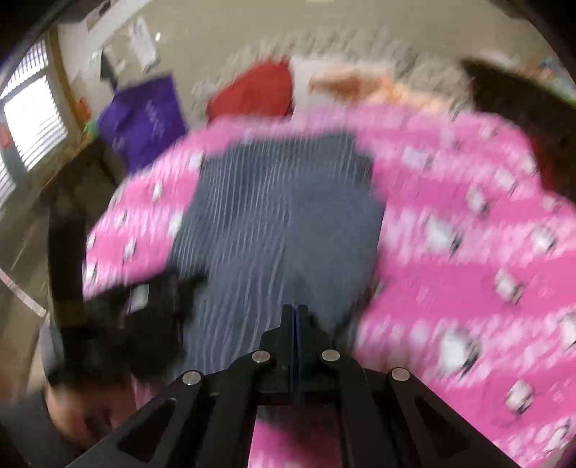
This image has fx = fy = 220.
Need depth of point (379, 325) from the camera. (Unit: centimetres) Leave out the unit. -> 18.8
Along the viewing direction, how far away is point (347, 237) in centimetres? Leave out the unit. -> 18.3
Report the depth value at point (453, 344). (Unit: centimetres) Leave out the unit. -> 15.6
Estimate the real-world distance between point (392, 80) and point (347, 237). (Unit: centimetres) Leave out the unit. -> 71.9
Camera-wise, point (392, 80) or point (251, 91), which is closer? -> point (392, 80)
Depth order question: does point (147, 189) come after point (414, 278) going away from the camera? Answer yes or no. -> Yes
